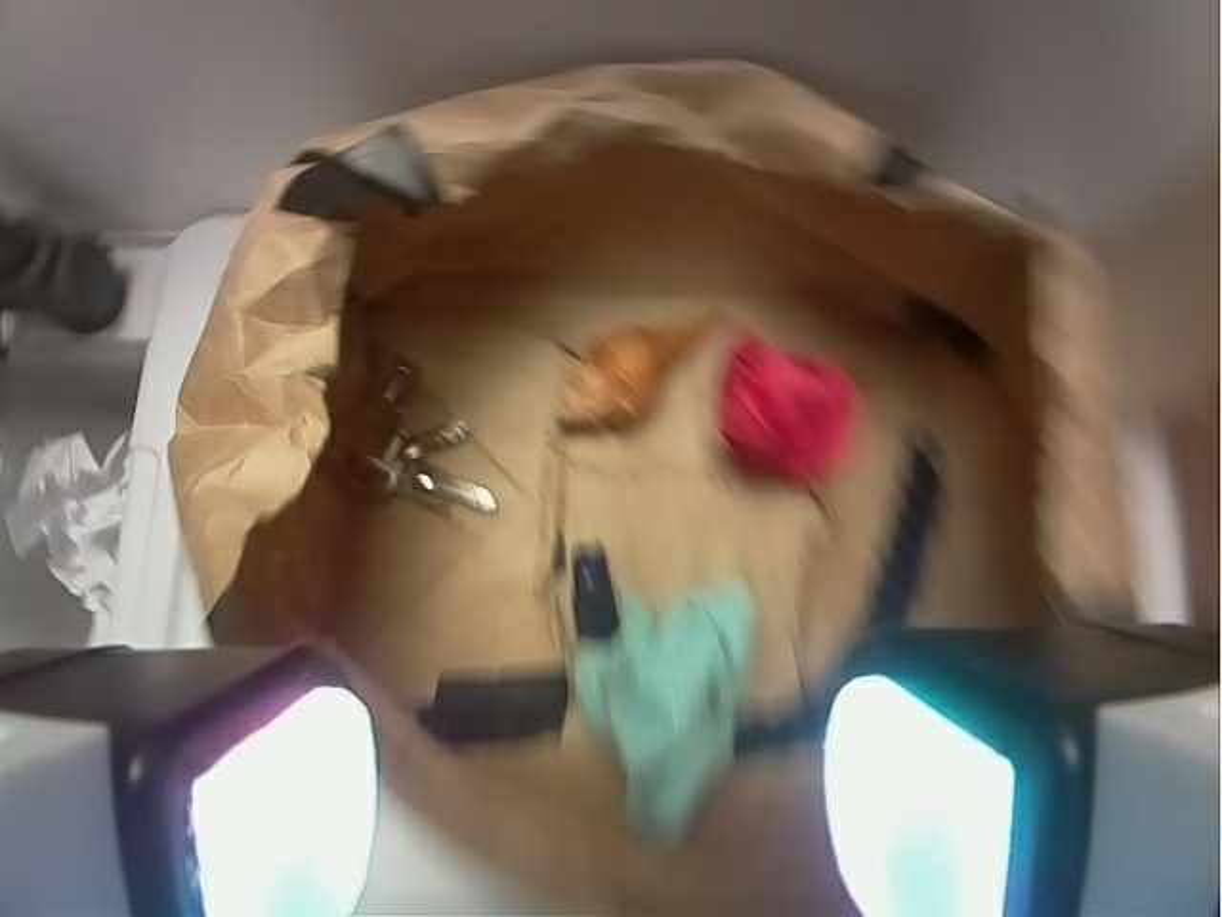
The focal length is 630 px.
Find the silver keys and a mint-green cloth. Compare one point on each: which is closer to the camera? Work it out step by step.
Silver keys: at (459, 491), depth ≈ 24.7 cm
Mint-green cloth: at (673, 690), depth ≈ 18.5 cm
Comparison: 18.5 < 24.7
Answer: mint-green cloth
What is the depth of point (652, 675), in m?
0.187
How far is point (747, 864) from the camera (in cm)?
22.2
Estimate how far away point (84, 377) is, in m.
0.274
